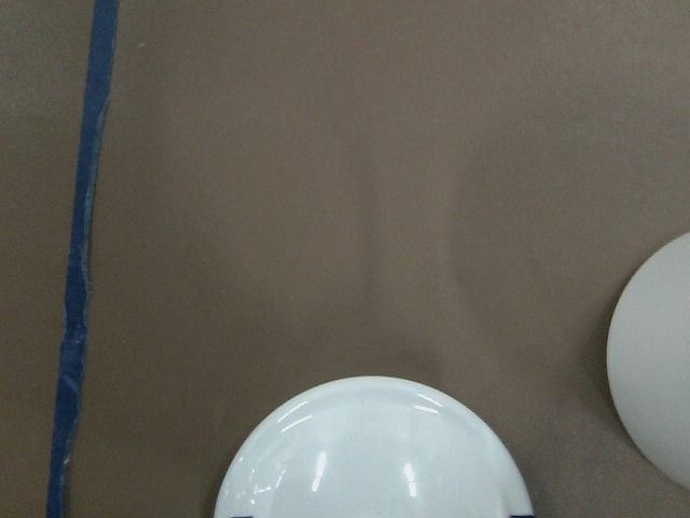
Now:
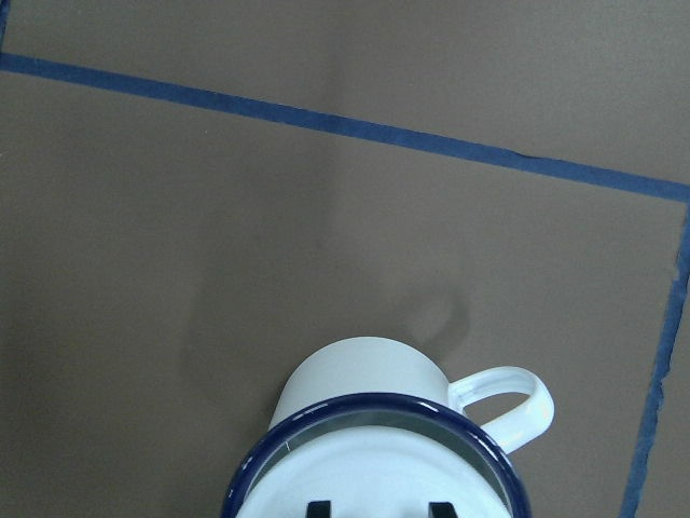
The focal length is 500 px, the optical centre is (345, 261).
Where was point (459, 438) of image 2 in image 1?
out of view
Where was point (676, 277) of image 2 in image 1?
out of view
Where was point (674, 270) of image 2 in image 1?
out of view
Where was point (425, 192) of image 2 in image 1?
out of view
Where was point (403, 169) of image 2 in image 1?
out of view
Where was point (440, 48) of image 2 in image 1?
out of view
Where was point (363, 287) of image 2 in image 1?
out of view
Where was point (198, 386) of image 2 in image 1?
[482, 344]
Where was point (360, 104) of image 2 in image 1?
out of view
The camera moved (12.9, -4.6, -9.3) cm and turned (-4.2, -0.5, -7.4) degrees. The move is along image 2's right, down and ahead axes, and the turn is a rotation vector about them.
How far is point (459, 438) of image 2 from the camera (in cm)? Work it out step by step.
In image 1: out of view, so can't triangulate
Depth ≈ 17.8 cm
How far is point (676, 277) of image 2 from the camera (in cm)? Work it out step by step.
In image 1: out of view, so can't triangulate
Depth ≈ 27.1 cm
